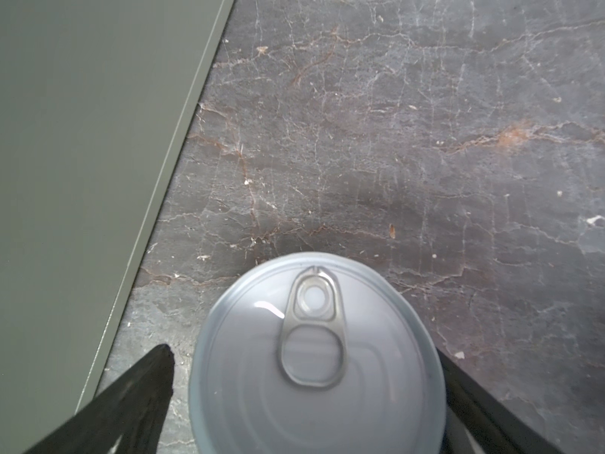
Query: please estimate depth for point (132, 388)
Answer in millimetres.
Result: Point (132, 388) sits 73 millimetres from the camera.
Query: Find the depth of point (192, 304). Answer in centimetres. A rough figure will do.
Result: The z-distance from the camera to point (192, 304) is 14 centimetres.
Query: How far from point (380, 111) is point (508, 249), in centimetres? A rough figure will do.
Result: Going straight from point (508, 249) to point (380, 111) covers 10 centimetres.
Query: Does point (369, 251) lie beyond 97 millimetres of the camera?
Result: Yes.
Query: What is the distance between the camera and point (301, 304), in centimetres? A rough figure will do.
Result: The range from the camera to point (301, 304) is 8 centimetres.
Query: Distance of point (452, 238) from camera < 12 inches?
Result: Yes.
